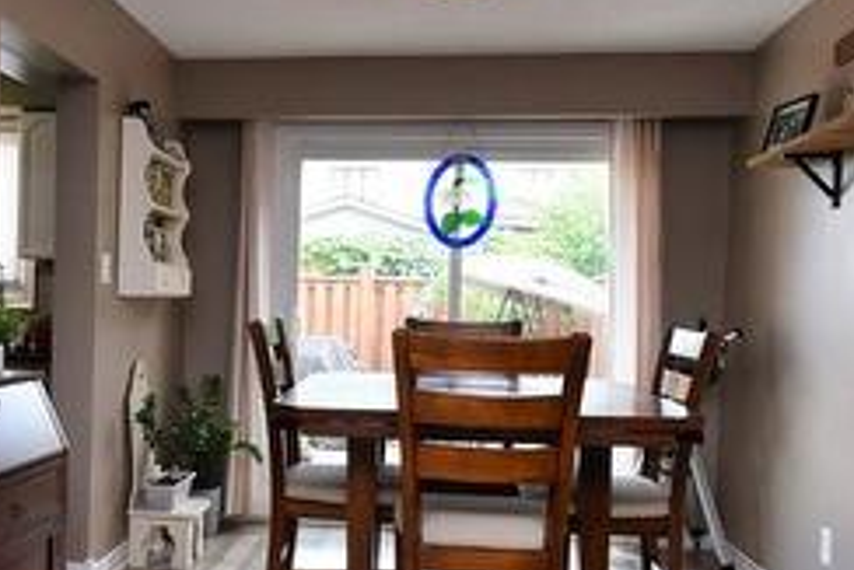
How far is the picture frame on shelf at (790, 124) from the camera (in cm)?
368.8
